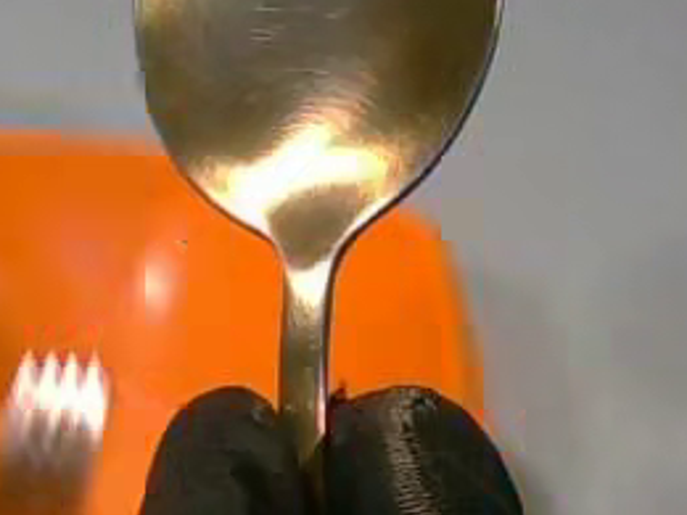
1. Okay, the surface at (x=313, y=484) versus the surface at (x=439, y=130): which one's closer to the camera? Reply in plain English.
Looking at the surface at (x=313, y=484) and the surface at (x=439, y=130), the camera sits closer to the surface at (x=313, y=484).
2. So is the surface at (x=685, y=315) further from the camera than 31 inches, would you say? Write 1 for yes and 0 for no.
0
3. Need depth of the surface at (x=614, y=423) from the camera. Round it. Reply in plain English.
The surface at (x=614, y=423) is at a depth of 12 inches.
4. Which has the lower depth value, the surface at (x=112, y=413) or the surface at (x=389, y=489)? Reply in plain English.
Of the surface at (x=112, y=413) and the surface at (x=389, y=489), nearest the camera position is the surface at (x=389, y=489).
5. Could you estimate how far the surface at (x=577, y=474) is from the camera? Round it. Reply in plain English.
The range from the camera to the surface at (x=577, y=474) is 11 inches.
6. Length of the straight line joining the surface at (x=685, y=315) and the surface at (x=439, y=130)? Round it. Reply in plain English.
Measured point to point, the surface at (x=685, y=315) and the surface at (x=439, y=130) are 10 inches apart.
